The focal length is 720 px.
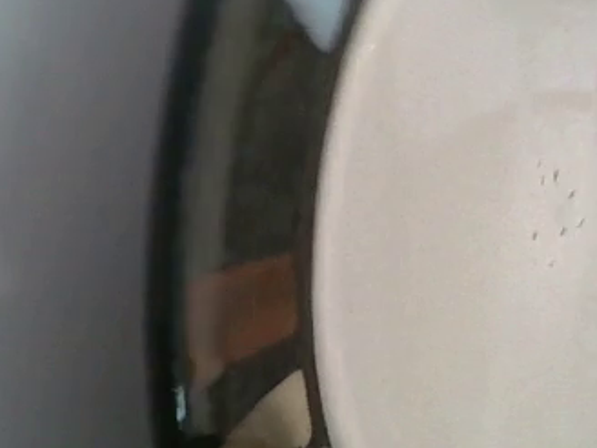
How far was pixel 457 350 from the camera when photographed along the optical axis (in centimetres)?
14.5

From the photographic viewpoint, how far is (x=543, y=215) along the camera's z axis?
159 mm

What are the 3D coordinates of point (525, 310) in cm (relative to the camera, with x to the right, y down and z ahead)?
(4.8, 1.9, 15.9)

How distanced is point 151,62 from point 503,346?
0.10 m

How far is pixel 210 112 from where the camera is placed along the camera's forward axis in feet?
0.29

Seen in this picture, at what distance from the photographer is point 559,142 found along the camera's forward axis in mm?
160

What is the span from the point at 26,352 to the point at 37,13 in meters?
0.04

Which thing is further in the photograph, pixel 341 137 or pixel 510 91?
pixel 510 91

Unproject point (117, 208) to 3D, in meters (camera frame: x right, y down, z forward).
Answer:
(-0.026, -0.002, 0.101)

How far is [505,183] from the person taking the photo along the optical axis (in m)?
0.15

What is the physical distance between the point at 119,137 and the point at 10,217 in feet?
0.07

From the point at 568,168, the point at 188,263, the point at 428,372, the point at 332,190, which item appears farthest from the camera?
the point at 568,168

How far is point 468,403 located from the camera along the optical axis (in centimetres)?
14.9

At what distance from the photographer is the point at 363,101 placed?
118 millimetres

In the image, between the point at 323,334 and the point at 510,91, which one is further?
the point at 510,91

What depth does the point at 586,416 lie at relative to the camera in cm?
18.1

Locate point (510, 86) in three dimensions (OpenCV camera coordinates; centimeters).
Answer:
(4.1, -2.7, 14.6)

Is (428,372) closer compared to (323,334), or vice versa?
(323,334)

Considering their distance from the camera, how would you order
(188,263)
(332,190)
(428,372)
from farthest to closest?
(428,372) → (332,190) → (188,263)

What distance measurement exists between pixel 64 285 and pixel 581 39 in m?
0.12

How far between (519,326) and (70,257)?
0.335 feet

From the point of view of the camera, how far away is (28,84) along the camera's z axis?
0.296ft

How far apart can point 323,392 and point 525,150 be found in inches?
2.71
